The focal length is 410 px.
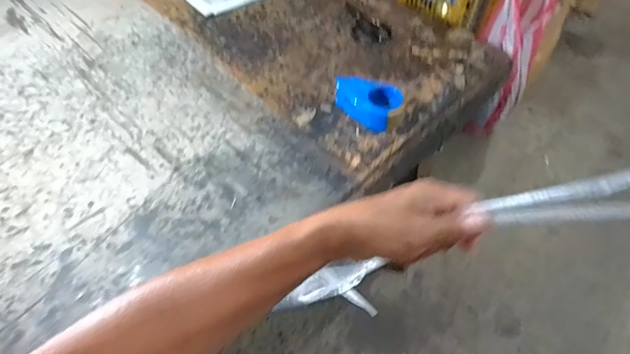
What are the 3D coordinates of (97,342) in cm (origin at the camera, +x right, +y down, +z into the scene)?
(-13.7, 10.6, 27.7)

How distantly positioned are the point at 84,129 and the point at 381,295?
1.086 m

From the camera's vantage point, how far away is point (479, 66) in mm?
1014

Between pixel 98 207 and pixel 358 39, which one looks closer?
pixel 98 207

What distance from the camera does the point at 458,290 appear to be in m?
1.466

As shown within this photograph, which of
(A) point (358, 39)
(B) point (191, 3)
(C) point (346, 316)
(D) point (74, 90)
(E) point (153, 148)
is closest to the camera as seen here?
(E) point (153, 148)

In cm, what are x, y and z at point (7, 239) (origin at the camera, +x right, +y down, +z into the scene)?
(-52.4, 10.8, 76.8)

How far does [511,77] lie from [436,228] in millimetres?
1033

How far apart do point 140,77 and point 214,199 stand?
44.4 cm

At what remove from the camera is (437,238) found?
31.8 cm

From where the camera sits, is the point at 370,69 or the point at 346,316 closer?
the point at 370,69

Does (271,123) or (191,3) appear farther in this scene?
(191,3)

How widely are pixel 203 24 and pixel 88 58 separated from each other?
0.303 metres

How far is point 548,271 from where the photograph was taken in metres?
1.489

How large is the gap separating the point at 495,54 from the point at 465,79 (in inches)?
6.04

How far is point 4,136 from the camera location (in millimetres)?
927

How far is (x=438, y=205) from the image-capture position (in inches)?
12.90

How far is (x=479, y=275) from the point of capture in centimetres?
146.2

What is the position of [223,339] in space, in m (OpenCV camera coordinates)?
(-0.069, 0.125, 0.325)

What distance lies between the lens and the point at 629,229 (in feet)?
4.775

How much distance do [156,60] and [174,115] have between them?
0.760 feet

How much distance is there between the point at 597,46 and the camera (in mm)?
2063

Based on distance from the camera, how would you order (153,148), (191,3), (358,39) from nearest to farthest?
(153,148), (358,39), (191,3)
